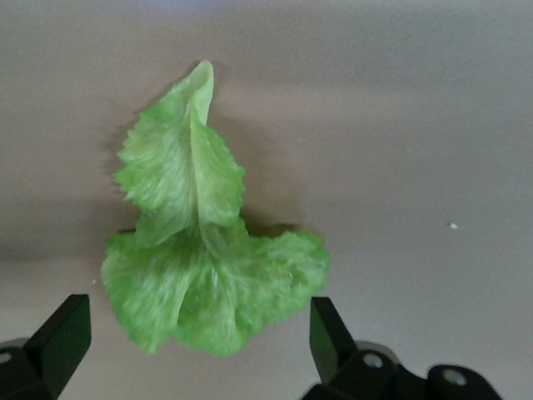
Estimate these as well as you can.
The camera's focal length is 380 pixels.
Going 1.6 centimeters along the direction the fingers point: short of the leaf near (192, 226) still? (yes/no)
Yes.
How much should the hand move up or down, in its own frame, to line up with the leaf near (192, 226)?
Up: 2.7 centimeters.
